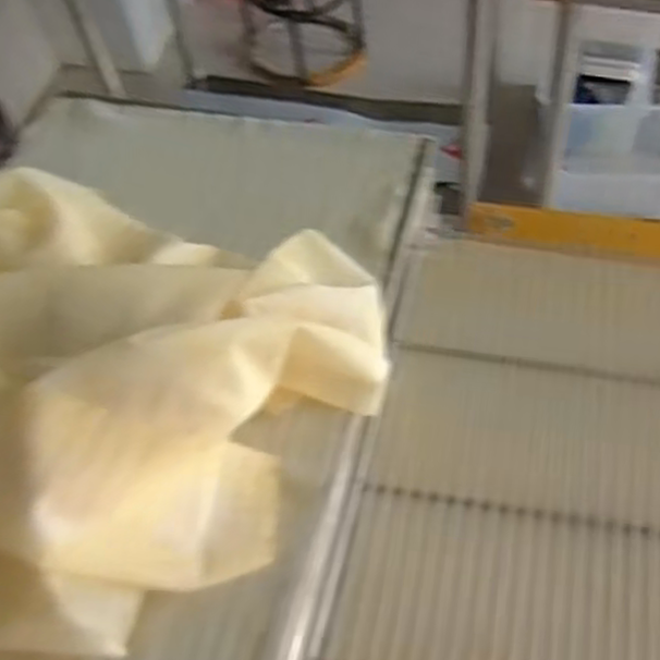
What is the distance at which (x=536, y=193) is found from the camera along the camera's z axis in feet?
5.12

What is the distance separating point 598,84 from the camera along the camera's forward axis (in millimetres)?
1821

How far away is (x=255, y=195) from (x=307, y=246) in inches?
6.11

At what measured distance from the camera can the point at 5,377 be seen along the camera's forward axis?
505mm

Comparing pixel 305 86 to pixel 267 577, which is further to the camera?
pixel 305 86

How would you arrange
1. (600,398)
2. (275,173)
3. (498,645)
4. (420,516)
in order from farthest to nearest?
(275,173)
(600,398)
(420,516)
(498,645)

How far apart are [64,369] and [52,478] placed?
7.3 cm

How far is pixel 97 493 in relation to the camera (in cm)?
45.4

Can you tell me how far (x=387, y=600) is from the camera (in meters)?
0.46

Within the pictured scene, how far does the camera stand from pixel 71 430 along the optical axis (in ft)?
1.52

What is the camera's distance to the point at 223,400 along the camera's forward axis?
0.49 m

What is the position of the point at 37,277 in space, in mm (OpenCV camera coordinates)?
(-196, -26, 559)

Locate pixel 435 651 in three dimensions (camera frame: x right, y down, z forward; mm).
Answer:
(68, 214, 432)

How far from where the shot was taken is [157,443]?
475mm

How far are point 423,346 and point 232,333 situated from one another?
18.6 cm

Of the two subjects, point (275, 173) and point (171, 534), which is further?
point (275, 173)

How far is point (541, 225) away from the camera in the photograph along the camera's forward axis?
0.85 m

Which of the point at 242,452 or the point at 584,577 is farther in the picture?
the point at 242,452

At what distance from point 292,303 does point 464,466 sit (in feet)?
0.57

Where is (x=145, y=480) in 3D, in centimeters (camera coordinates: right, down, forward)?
(-11.6, 10.0, 46.7)

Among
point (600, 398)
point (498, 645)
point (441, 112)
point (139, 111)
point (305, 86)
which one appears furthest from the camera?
point (305, 86)

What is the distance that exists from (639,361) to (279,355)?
0.30 m

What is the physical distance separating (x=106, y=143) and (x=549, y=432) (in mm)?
521
